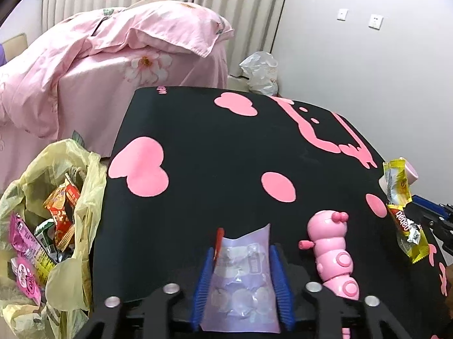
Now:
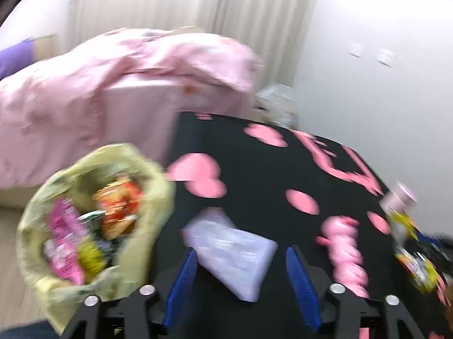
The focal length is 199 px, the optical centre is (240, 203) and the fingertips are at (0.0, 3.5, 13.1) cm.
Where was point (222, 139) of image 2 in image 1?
[180, 114]
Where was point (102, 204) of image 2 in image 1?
[52, 212]
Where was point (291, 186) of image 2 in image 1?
[267, 167]
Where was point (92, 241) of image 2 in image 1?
[47, 255]
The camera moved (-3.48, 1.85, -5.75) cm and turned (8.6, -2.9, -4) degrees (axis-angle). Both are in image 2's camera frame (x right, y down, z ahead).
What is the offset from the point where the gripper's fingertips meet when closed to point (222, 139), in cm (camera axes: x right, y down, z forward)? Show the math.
Same point in image 1: (180, 114)
Lens distortion: too large to triangulate
Estimated depth ≈ 33.3 cm
Right of the camera ≈ -3.0 cm
Down from the camera ≈ -11.3 cm
From the fingertips = (right, down, depth) - fingertips = (-3.0, -11.3, 33.3) - (0.0, 3.5, 13.1) = (-3.0, -14.8, 20.2) cm
Is that point where the fingertips would close? no
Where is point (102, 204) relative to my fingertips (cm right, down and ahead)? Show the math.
Same point in image 1: (52, 212)
Lens distortion: too large to triangulate
Estimated depth ≈ 22.6 cm
Right of the camera ≈ -18.9 cm
Down from the camera ≈ 0.1 cm
From the fingertips = (right, down, depth) - fingertips = (-18.9, 0.1, 22.6) - (0.0, 3.5, 13.1) = (-18.9, -3.4, 9.5) cm
Is that point where the fingertips would close? no
